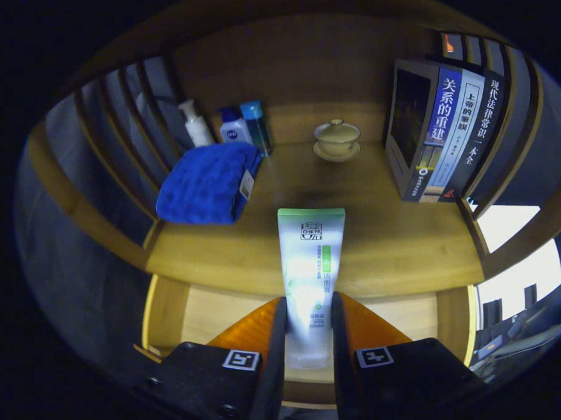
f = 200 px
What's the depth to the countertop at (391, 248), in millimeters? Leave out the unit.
247
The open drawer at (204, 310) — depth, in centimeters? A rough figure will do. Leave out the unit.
34
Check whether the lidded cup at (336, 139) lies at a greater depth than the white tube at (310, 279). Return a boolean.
True
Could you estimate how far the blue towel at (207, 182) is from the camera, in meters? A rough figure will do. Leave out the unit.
0.33
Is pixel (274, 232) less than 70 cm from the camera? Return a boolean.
True
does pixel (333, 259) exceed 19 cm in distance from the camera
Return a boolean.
False
